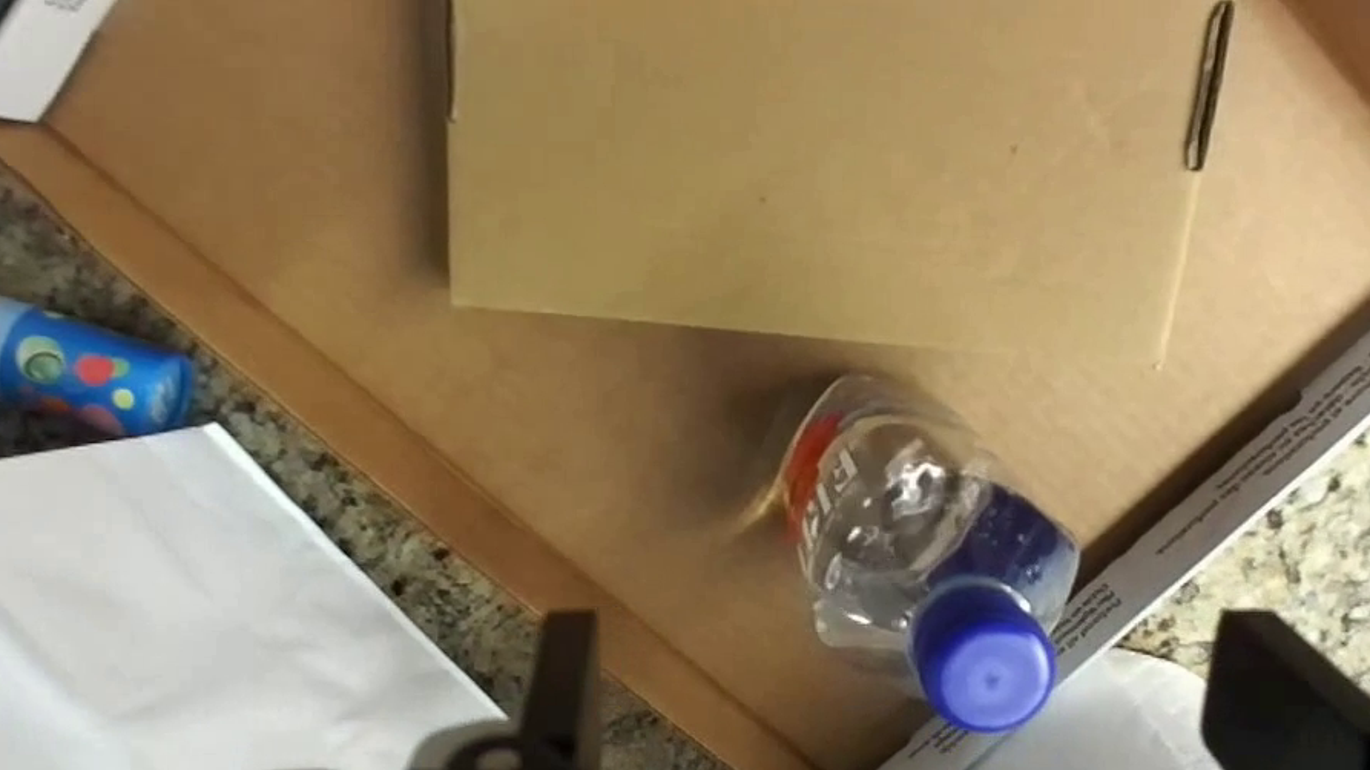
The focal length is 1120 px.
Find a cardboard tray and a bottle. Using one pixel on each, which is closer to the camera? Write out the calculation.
Cardboard tray: pixel (235, 149), depth ≈ 38.4 cm
Bottle: pixel (936, 559), depth ≈ 28.3 cm
Depths: 28.3 < 38.4
Closer to the camera: bottle
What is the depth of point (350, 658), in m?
0.36
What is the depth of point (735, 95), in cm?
34.0
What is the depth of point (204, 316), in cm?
37.4
